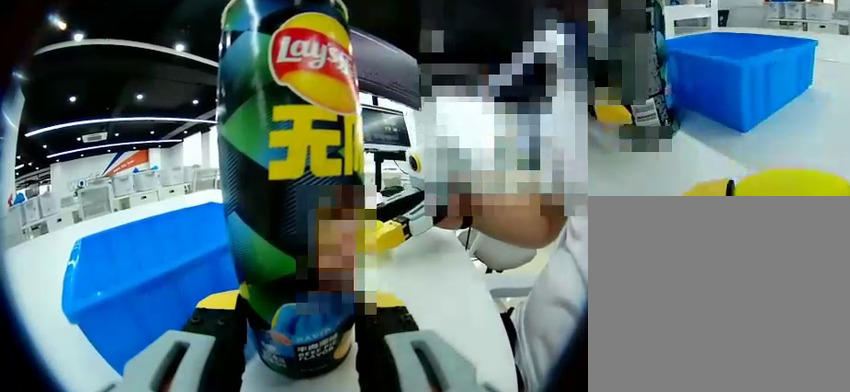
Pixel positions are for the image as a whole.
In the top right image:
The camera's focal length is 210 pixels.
Give the depth of the blue box at pixel x=737, y=72 relative to the camera. (in metres)
Answer: Depth: 0.183 m.
From this vantage point, how far off is the spot at x=805, y=3 (metres)?
Answer: The camera is 2.258 m from the spot at x=805, y=3.
Tell me the distance between the camera and the spot at x=760, y=145. (in metres)
Answer: Looks like 0.189 m.
Would the spot at x=834, y=139 be farther from the viewpoint than the spot at x=676, y=142? Answer yes or no.
Answer: No.
distance camera the spot at x=634, y=118
(in metres)
Answer: The depth is 0.191 m.
